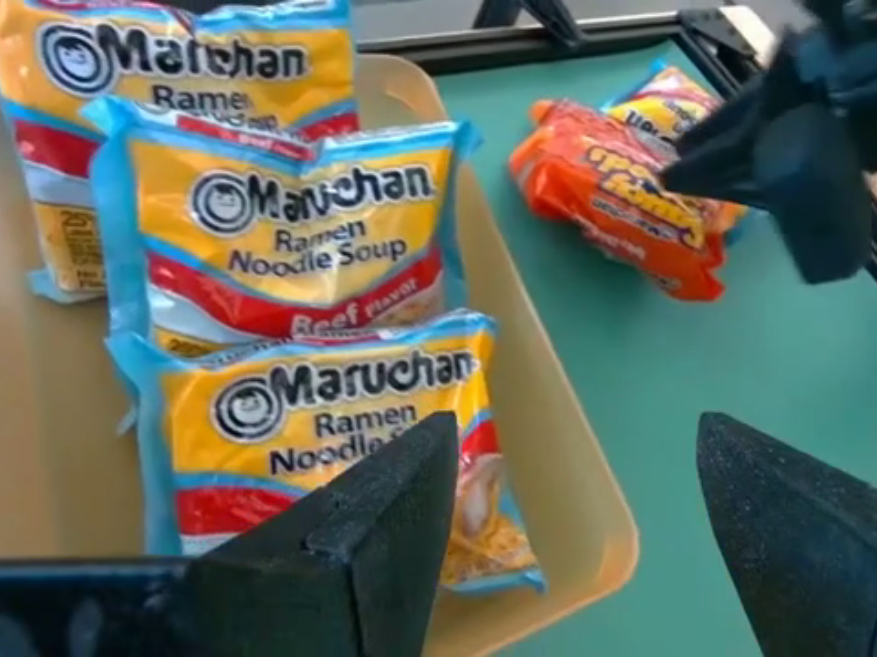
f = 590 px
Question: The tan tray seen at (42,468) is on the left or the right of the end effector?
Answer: left

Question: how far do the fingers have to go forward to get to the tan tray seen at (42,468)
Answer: Close to 81 millimetres.

